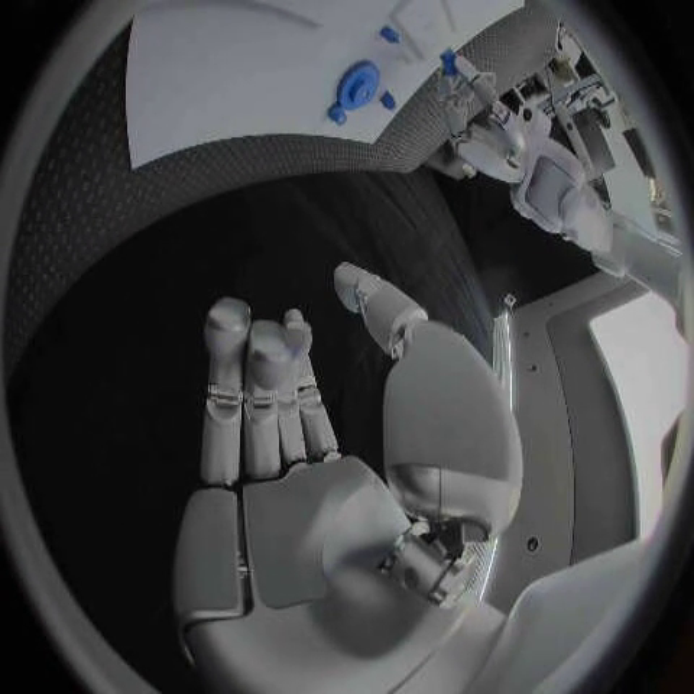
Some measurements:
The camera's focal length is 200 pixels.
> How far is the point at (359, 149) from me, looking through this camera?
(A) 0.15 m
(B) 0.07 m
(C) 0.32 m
(C)
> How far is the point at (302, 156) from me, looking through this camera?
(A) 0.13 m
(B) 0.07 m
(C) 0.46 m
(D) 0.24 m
(D)
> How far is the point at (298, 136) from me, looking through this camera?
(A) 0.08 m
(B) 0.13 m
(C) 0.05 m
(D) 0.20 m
(D)
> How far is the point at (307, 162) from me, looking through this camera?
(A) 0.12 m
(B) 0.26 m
(B)
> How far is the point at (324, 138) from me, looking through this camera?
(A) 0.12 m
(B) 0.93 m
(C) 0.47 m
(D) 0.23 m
(D)
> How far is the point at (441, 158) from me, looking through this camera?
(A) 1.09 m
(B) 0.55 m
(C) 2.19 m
(A)
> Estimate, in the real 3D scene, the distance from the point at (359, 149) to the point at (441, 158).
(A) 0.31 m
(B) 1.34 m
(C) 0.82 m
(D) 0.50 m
(B)
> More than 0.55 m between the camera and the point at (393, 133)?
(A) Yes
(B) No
(B)
